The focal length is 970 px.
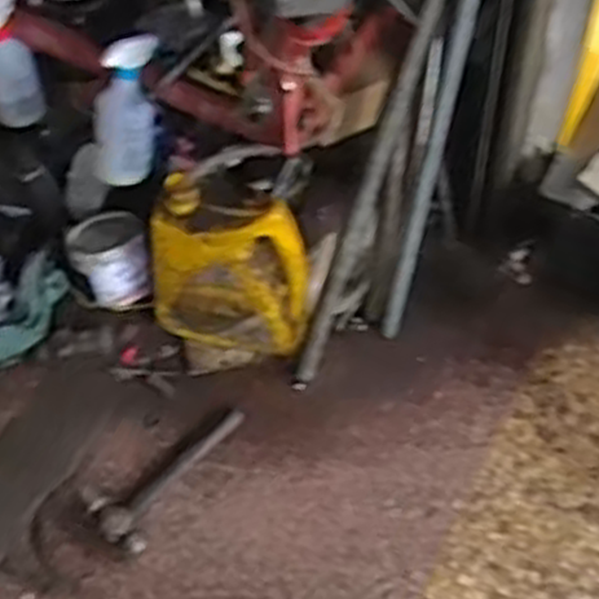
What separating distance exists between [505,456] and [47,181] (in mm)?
867

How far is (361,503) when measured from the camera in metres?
1.457

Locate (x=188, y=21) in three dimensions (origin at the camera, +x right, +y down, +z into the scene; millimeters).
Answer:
(-156, -391, 1346)

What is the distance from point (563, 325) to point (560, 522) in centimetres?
38.1

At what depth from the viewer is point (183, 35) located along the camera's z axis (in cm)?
133.4

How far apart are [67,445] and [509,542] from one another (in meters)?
0.678

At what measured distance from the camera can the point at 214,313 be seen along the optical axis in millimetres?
1523

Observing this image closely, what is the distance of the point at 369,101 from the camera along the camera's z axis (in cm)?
152.8

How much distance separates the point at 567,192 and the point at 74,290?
81.8 centimetres

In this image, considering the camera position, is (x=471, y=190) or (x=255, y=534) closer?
(x=255, y=534)

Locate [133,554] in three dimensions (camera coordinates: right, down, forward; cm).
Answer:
(-23.0, 35.4, 142.5)

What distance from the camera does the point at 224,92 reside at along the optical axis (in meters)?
1.320

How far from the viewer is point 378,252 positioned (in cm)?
160.9

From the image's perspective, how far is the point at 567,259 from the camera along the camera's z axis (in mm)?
1734

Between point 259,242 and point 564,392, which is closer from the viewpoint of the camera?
point 259,242

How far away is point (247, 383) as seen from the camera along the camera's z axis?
156.6 centimetres

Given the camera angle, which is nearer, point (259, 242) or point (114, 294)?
point (259, 242)

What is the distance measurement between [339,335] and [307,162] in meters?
0.287

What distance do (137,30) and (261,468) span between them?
0.668m

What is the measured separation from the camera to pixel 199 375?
5.177ft

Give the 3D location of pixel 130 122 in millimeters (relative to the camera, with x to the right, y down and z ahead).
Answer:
(-237, -250, 1363)
